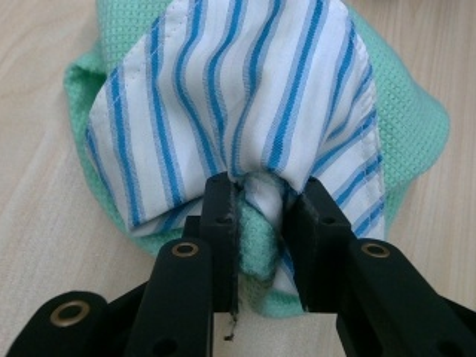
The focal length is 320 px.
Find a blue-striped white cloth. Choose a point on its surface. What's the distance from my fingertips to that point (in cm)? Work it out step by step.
Where the fingertips would meet: at (259, 200), depth ≈ 11.4 cm
Blue-striped white cloth: at (237, 92), depth ≈ 9.2 cm
Ahead = object depth − fingertip depth = 9.2 − 11.4 = -2.2 cm
Right of the fingertips ≈ -0.8 cm
Down from the fingertips ≈ -3.2 cm
Straight-line distance = √(ahead² + right² + down²) = √((-2.2)² + (-0.8)² + (-3.2)²) = 4.0 cm
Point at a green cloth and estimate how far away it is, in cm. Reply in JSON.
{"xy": [412, 115], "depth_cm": 11.8}
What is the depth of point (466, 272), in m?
0.156
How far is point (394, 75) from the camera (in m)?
0.117
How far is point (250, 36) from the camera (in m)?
0.094
